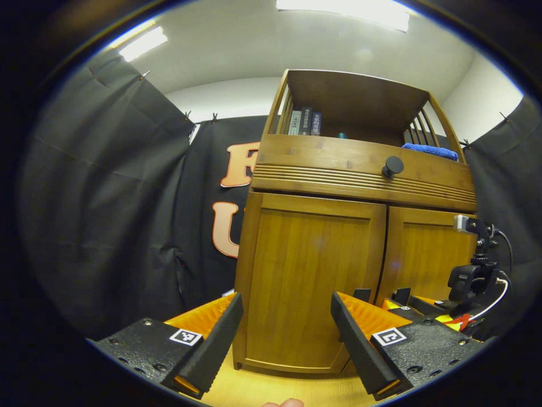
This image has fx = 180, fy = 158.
point (327, 107) camera distance (cm) ... 55
depth to point (275, 165) (cm) ... 25
point (428, 252) or point (149, 223) nearer camera ... point (428, 252)
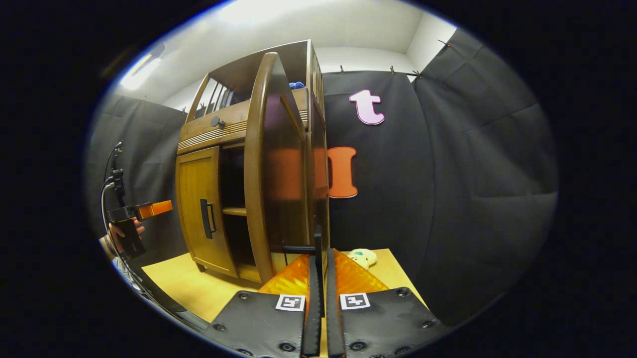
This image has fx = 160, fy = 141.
point (199, 253) camera distance (cm) ... 45
depth to point (404, 79) (cm) ... 83
point (391, 231) or point (196, 159) nearer camera ... point (196, 159)
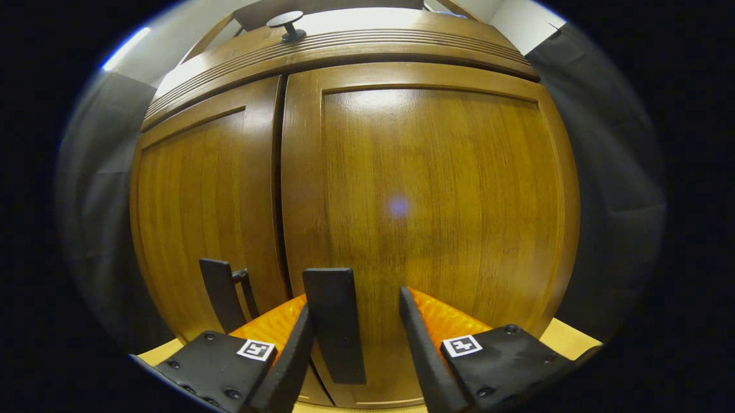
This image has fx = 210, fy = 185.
point (500, 306) camera distance (cm) ... 14
depth to point (308, 179) (cm) ... 14
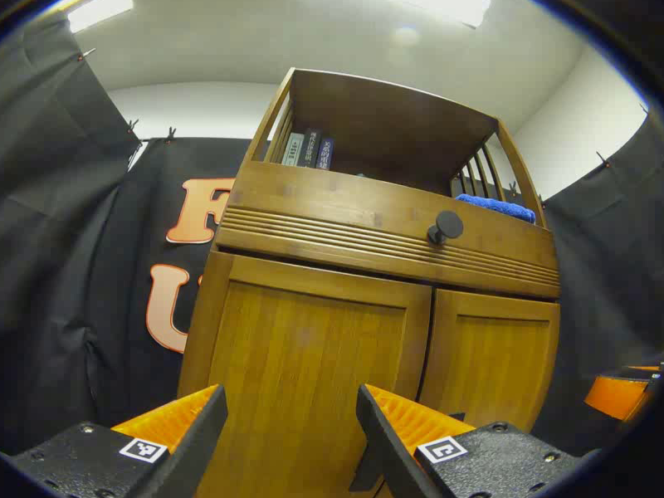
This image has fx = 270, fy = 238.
point (388, 244) camera distance (cm) ... 22
depth to point (343, 134) (cm) ... 60
